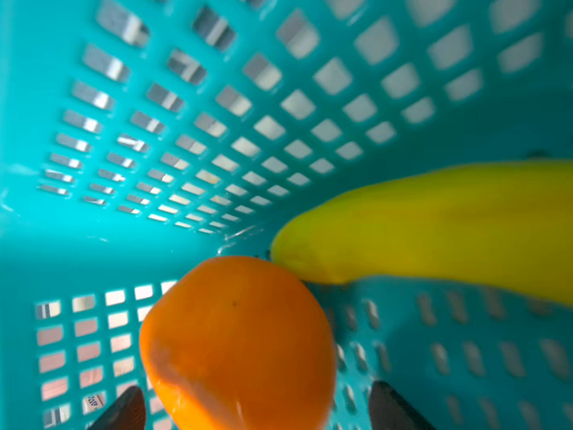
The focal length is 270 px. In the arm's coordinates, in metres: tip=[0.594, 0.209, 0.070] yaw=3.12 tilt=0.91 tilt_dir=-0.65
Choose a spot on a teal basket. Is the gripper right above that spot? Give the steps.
Teal basket: pixel (184, 117)
Where the gripper would land: (250, 398)
Gap right in the picture: about 0.001 m
Gap up in the picture: about 0.084 m
Picture right, in the arm's axes = (cos(yaw), sin(yaw)) = (cos(3.12), sin(3.12)) = (-1.000, 0.022)
Picture up, in the arm's axes = (-sin(yaw), cos(yaw)) = (-0.022, -1.000)
Move = gap right * picture right + gap up * picture up = 0.001 * (-1.000, 0.022) + 0.084 * (-0.022, -1.000) = (-0.003, -0.084) m
Goal = tip + move = (0.594, 0.209) + (-0.003, -0.084) = (0.591, 0.125) m
Distance to move = sqrt((-0.003)^2 + (-0.084)^2) = 0.084 m
Lined up (within 0.02 m)? 0.084 >= 0.02, so no
